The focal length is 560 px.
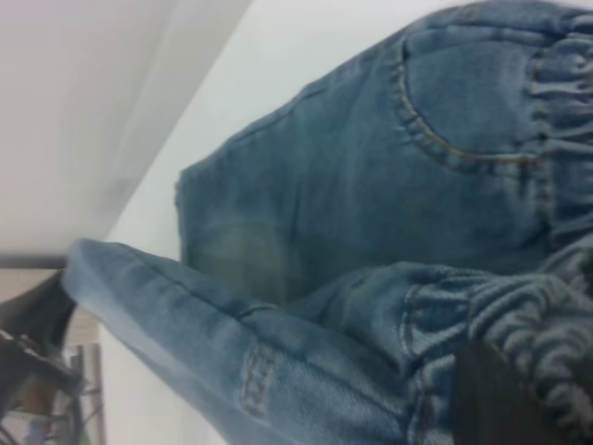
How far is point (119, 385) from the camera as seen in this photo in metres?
0.780

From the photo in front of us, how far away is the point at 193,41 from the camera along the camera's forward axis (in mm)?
565

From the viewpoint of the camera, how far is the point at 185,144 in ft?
1.848

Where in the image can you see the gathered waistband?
[547, 316]

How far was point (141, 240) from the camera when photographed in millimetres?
728

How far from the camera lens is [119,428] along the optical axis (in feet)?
2.573
